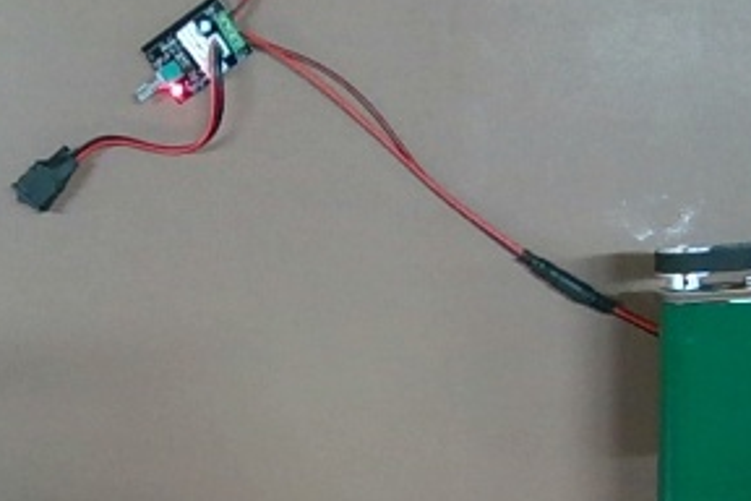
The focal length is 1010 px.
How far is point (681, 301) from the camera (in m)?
0.502
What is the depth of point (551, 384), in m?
0.581
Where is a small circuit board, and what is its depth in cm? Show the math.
Pixel: (202, 45)
Endpoints: (137, 93), (232, 25)
Size in pixels = sqrt((232 - 137)**2 + (93 - 25)**2) = 117 px
Actual size ~ 6.3 cm
Distance = focal length * actual size / size in pixels = 1010 * 6.3 / 117 = 54.4 cm
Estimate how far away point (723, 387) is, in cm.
51.0
